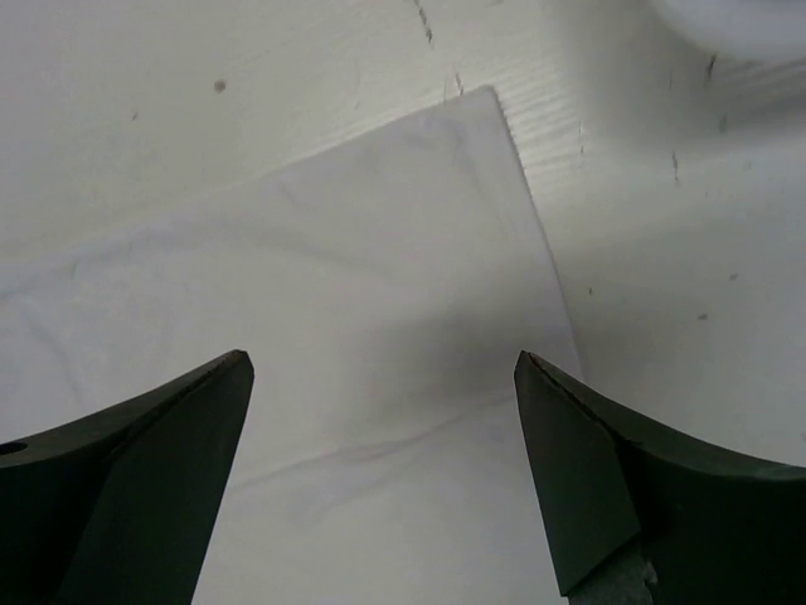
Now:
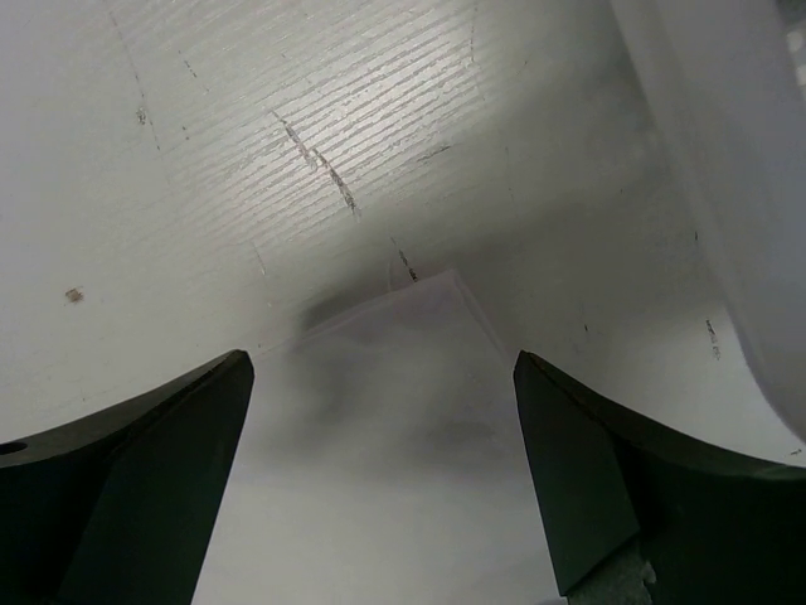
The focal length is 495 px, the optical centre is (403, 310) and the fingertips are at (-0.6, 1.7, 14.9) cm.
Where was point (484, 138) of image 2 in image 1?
out of view
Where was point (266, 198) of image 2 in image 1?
[369, 24]
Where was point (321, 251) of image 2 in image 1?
[400, 67]
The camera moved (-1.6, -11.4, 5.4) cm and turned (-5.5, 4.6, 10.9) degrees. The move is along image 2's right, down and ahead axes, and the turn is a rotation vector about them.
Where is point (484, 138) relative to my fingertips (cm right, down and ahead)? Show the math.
Same point in image 1: out of view, so can't triangulate
Estimated depth ≈ 15.0 cm
Right of the camera = (x - centre x) * depth / focal length = (484 - 403) * 15.0 / 495 = 2.5 cm
Down from the camera = (y - centre y) * depth / focal length = (138 - 310) * 15.0 / 495 = -5.2 cm
From the fingertips = (right, down, depth) - fingertips = (2.5, -5.2, 15.0) - (-0.6, 1.7, 14.9) = (3.1, -6.9, 0.1) cm
Is that point where the fingertips would close? no
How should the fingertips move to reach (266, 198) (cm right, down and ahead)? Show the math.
Same point in image 1: (369, 24)
Lens distortion: small
With the camera's turn undone = (369, 24) rotated by (5.5, -4.6, -10.9) degrees = (263, -31)
Parallax in y = -31 - 198 = -229 px
Pixels from centre = -31 - 310 = -341 px
Depth = (focal length * move down - pixels from centre * move ahead) / parallax = (495 * (-11.4) - (-341) * 5.4) / (-229) = (-5643 - (-1841.4)) / (-229) = -3801.6 / (-229) = 16.6 cm
Right of the camera = (x - centre x) * depth / focal length = (266 - 403) * 16.6 / 495 = -4.6 cm
Down from the camera = (y - centre y) * depth / focal length = (198 - 310) * 16.6 / 495 = -3.8 cm
From the fingertips = (right, down, depth) - fingertips = (-4.6, -3.8, 16.6) - (-0.6, 1.7, 14.9) = (-4.0, -5.5, 1.7) cm
Is that point where the fingertips would close? no
